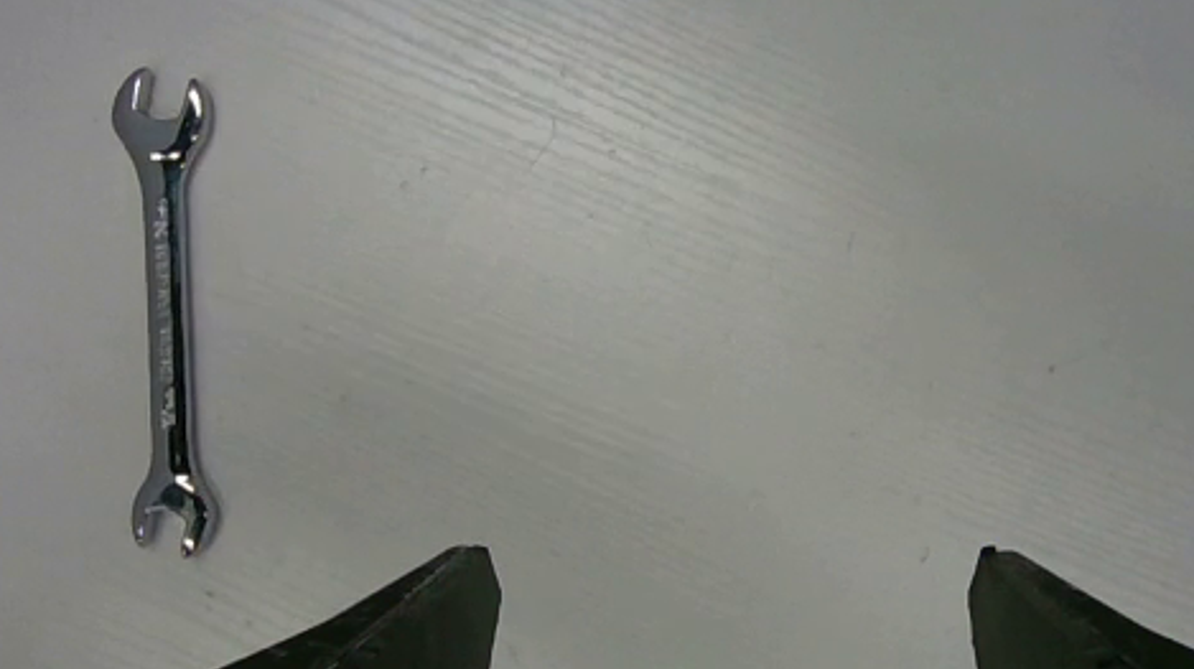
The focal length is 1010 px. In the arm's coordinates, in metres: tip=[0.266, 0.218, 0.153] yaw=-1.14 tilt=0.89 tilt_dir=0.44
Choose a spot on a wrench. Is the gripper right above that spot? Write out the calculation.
Wrench: pixel (161, 148)
Spot straight below the gripper: (744, 518)
Error right in the picture ~ -0.179 m
Error up in the picture ~ 0.115 m
Picture right, in the arm's axes = (cos(yaw), sin(yaw)) = (cos(-1.14), sin(-1.14)) = (0.418, -0.909)
Picture up, in the arm's axes = (-sin(yaw), cos(yaw)) = (0.909, 0.418)
Move = error right * picture right + error up * picture up = -0.179 * (0.418, -0.909) + 0.115 * (0.909, 0.418) = (0.030, 0.211) m
New position = tip + move = (0.266, 0.218) + (0.030, 0.211) = (0.296, 0.429) m
Length of the move = sqrt(0.030**2 + 0.211**2) = 0.213 m
Lined up (within 0.02 m)? 0.213 >= 0.02, so no
